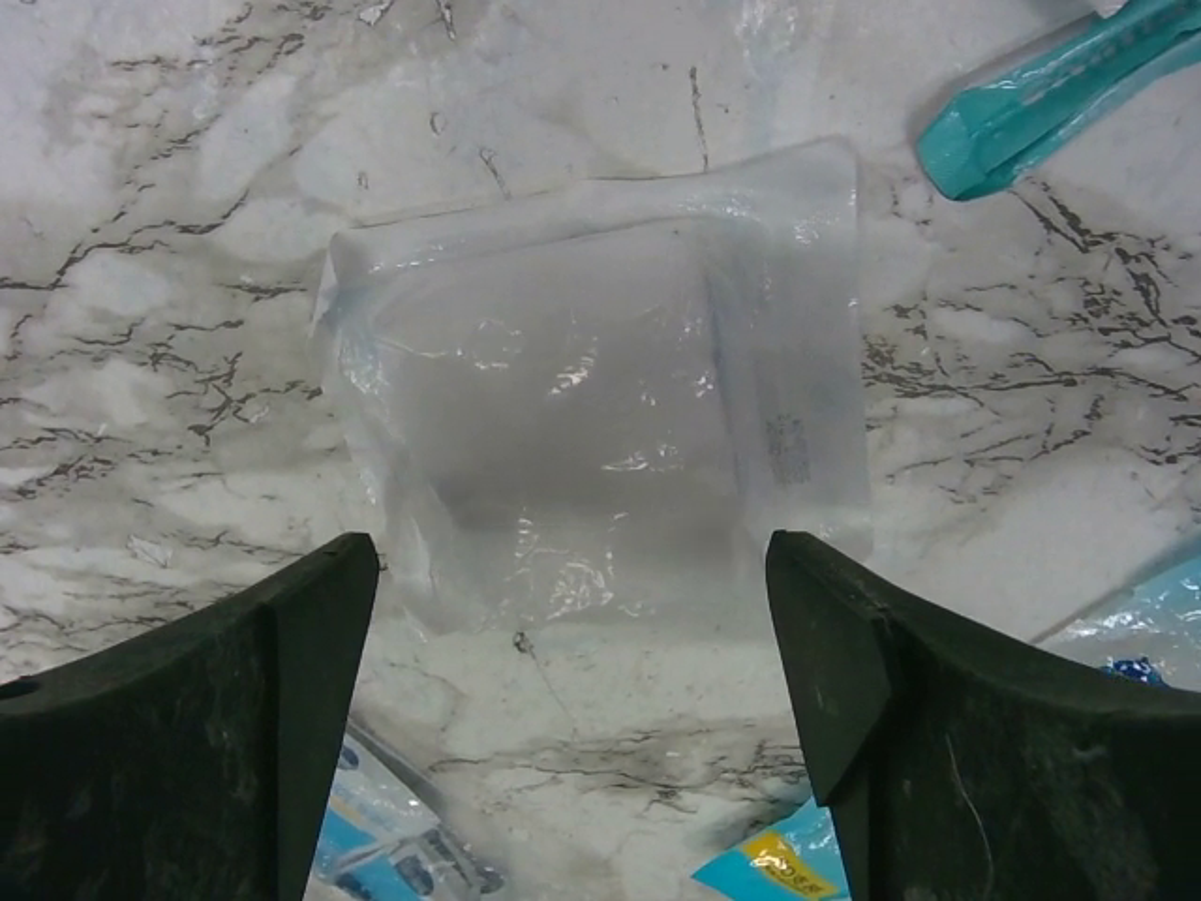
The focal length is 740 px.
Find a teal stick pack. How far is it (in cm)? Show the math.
Position in the image: (1003, 126)
Edge pixels: (1042, 55), (1088, 125)
Span in the image = sqrt((1088 - 1042)^2 + (125 - 55)^2) = 84 px
Actual span ≈ 1.5 cm
Distance = focal length * actual span / span in the image = 740 * 1.5 / 84 = 13.2 cm
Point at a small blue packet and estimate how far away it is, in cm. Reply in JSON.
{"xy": [790, 862], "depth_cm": 21.4}
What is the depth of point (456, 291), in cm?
14.9
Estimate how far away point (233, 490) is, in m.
0.18
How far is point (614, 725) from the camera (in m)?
0.21
